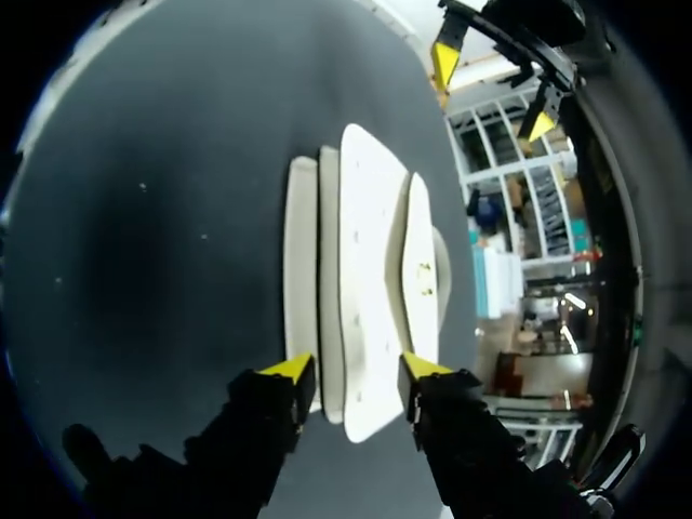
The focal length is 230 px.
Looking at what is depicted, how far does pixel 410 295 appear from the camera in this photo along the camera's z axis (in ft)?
0.511

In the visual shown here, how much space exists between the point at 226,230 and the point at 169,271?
0.045 meters

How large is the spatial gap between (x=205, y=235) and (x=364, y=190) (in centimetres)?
10.2

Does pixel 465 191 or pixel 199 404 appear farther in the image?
pixel 465 191

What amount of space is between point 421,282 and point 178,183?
18.3cm

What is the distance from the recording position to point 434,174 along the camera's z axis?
373 millimetres

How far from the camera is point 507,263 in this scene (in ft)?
4.539

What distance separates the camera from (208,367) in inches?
4.26

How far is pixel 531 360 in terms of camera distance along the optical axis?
11.701 ft

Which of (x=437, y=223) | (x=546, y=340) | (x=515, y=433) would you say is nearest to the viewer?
(x=437, y=223)

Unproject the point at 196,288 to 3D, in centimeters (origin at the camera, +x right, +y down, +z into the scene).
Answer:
(-9.2, 1.1, 11.1)

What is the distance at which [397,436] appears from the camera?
0.228m

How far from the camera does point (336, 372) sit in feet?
0.398

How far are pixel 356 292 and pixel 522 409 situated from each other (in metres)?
3.247

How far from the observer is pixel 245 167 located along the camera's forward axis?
13.9 centimetres

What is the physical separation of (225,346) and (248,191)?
10.3cm

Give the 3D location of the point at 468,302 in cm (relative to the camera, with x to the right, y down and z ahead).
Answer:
(23.6, 6.9, 43.0)

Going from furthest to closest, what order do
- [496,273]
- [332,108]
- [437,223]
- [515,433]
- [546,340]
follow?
[546,340]
[515,433]
[496,273]
[437,223]
[332,108]

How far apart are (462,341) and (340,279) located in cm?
37.5

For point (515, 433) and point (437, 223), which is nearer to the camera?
point (437, 223)

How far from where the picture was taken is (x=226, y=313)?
12.3cm

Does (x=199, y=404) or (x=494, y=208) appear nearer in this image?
(x=199, y=404)

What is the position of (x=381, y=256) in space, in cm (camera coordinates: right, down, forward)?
(1.7, -0.7, 14.3)
